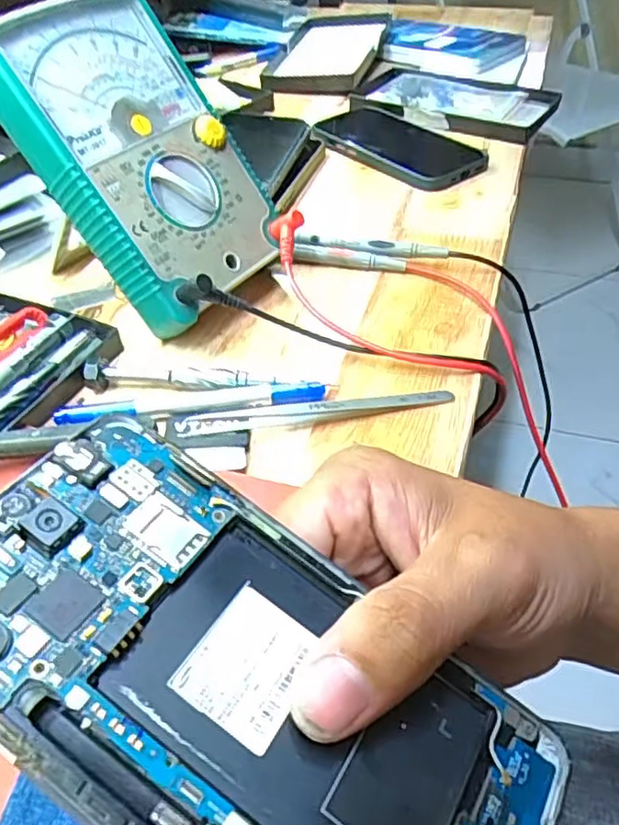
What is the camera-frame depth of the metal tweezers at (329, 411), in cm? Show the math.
Edges: (173, 428), (454, 396)
Actual span across the view ≈ 13.8 cm
Span in pixels = √((454 - 173)² + (428 - 396)²) = 283 px
Focal length ≈ 650 px
Distance from the camera = focal length × actual span / span in pixels = 650 × 13.8 / 283 = 31.7 cm
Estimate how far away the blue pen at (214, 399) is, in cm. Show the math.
Edges: (52, 419), (326, 388)
Actual span across the view ≈ 13.6 cm
Span in pixels = √((326 - 52)² + (419 - 388)²) = 276 px
Distance from the camera = focal length × actual span / span in pixels = 650 × 13.6 / 276 = 32.0 cm
